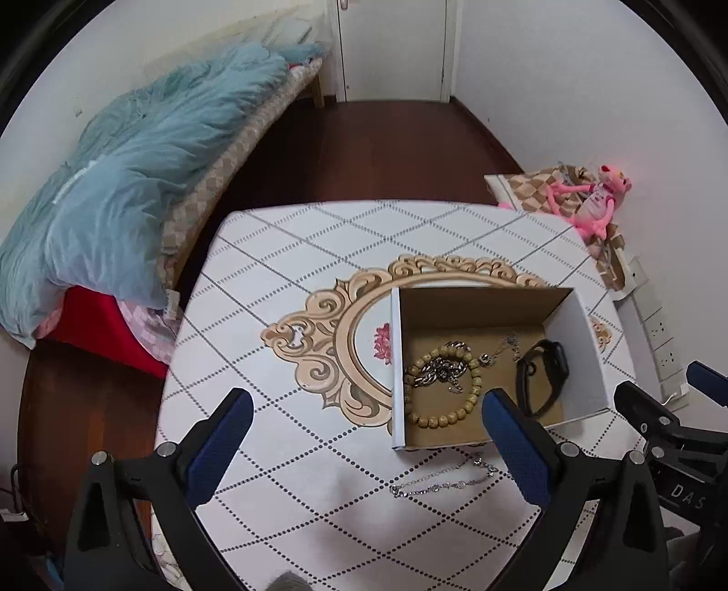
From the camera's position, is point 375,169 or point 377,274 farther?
point 375,169

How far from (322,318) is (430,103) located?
2367 mm

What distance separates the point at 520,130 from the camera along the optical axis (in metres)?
1.007

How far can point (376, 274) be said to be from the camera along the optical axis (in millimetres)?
312

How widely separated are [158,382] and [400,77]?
2.476 m

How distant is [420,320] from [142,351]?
0.512 metres

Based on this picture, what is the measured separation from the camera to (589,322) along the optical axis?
18.9 cm

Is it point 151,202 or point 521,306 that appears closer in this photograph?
point 521,306

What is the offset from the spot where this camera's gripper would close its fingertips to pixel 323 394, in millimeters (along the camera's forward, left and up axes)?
(114, 38, -43)

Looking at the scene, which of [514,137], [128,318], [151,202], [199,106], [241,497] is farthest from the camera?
[514,137]

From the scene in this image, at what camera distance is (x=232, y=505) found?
186mm

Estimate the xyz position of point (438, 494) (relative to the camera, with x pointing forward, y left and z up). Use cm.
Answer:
(19.2, -6.2, -15.7)

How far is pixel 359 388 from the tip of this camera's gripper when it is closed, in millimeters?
123

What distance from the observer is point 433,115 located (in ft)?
5.387

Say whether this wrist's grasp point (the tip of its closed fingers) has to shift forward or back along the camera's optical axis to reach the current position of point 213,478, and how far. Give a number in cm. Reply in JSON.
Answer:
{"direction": "back", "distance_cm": 6.2}

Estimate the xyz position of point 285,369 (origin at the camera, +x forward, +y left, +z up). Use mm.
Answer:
(258, 77, -59)

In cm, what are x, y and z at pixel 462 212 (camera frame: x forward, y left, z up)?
(36.5, -13.8, 13.8)

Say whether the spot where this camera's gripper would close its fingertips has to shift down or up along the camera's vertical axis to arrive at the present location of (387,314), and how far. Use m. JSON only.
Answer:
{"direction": "up", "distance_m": 0.028}

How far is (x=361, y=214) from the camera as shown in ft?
1.206

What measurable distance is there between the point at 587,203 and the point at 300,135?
1.617 metres

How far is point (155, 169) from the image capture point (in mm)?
321

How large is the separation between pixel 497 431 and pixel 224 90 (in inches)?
35.96

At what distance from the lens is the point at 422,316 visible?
0.250 m

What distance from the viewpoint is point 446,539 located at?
0.168 metres

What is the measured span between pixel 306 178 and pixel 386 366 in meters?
1.195

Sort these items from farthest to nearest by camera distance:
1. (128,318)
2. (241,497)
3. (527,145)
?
(527,145) > (128,318) > (241,497)

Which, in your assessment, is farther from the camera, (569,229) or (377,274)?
(569,229)
